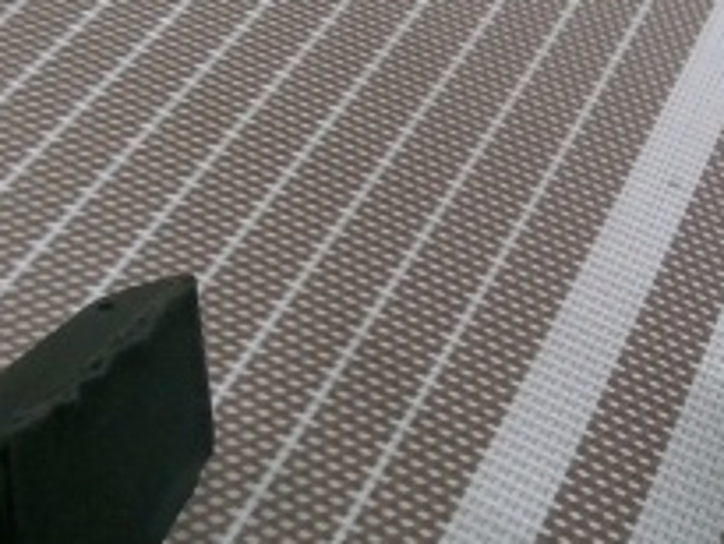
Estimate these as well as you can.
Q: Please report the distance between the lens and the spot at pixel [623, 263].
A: Roughly 0.118 m.
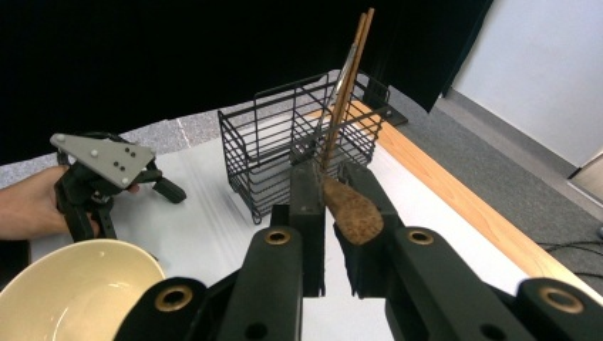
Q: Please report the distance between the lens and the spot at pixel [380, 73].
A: Roughly 1.569 m.
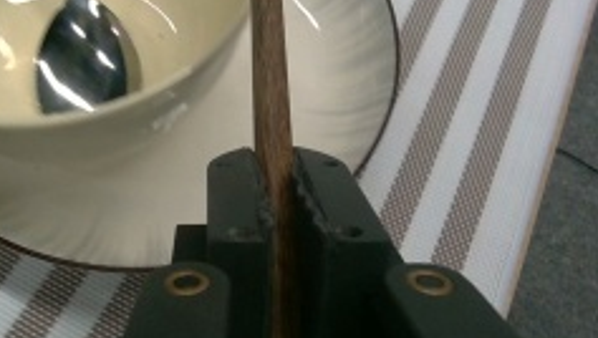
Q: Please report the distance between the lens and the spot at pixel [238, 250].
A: Roughly 0.075 m.
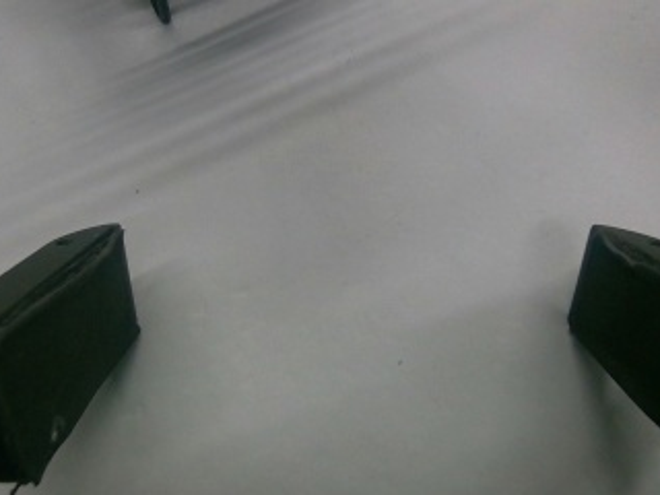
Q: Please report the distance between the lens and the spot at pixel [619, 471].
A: Roughly 0.089 m.
